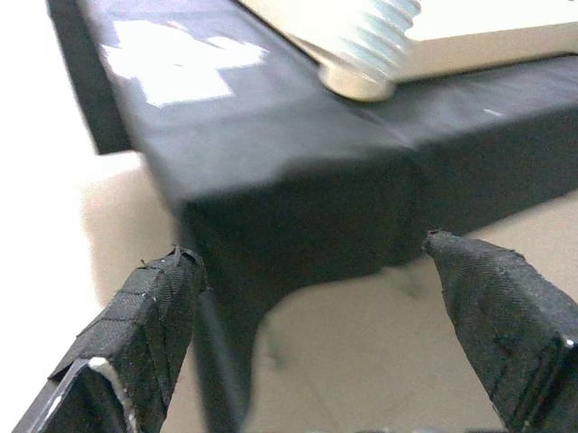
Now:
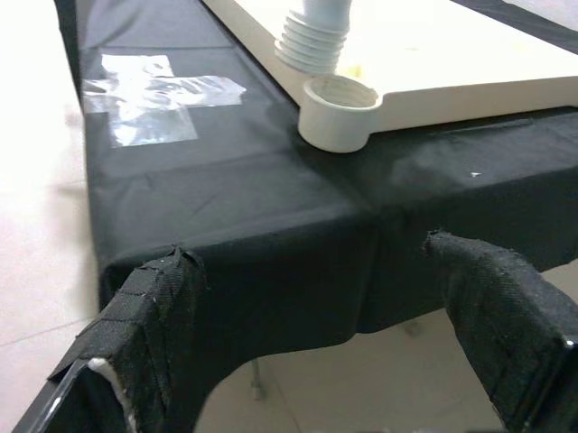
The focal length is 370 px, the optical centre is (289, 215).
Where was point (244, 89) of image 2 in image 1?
[264, 50]
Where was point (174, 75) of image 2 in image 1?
[193, 39]
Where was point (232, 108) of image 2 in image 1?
[258, 67]
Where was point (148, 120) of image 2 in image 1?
[178, 79]
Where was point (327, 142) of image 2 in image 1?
[354, 89]
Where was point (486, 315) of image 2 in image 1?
on the gripper
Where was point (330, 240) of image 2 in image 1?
[371, 174]
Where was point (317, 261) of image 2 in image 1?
[361, 195]
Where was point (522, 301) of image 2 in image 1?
on the gripper
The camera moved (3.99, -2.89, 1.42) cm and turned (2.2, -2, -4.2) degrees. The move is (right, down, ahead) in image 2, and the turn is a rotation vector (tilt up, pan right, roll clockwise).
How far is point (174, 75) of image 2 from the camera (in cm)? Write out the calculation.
Same point in image 1: (193, 39)
Lens distortion: small
Without the rotation = (193, 39) rotated by (-2.2, 2, 4.2) degrees = (220, 52)
Parallax in x = 220 − 174 = 46 px
Pixels from centre = 220 − 289 = -69 px
Depth = (focal length × move right − pixels from centre × move ahead) / parallax = (370 × 3.99 − (-69) × 1.42) / 46 = (1476.3 − (-97.98)) / 46 = 1574.28 / 46 = 34.2 cm
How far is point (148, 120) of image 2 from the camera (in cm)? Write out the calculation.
Same point in image 1: (178, 79)
Lens distortion: small
Without the rotation = (178, 79) rotated by (-2.2, 2, 4.2) degrees = (203, 89)
Parallax in x = 203 − 148 = 55 px
Pixels from centre = 203 − 289 = -86 px
Depth = (focal length × move right − pixels from centre × move ahead) / parallax = (370 × 3.99 − (-86) × 1.42) / 55 = (1476.3 − (-122.12)) / 55 = 1598.42 / 55 = 29.1 cm
